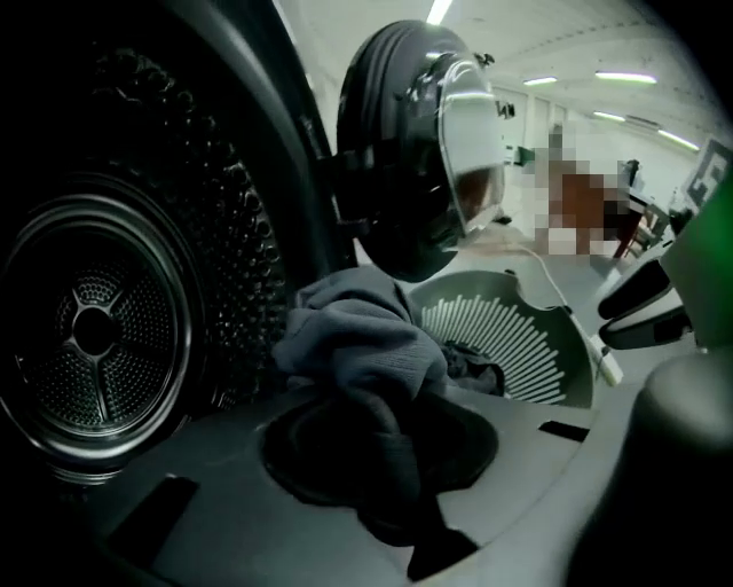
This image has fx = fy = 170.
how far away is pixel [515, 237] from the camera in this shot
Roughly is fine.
990 mm, roughly.
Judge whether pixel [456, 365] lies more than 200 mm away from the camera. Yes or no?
yes
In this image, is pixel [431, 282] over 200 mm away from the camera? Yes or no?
yes
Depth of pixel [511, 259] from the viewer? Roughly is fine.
Looks like 703 mm.
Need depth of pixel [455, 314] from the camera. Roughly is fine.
Maybe 367 mm.
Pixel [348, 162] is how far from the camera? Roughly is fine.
I'd estimate 131 mm.
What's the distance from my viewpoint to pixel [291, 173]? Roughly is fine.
116 mm or so.
